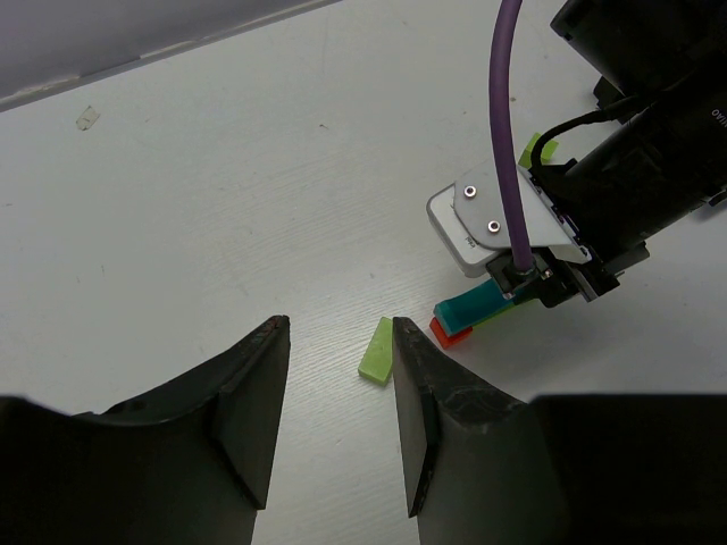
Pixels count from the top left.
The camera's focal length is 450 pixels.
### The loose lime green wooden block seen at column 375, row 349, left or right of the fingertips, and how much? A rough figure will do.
right: 2 cm

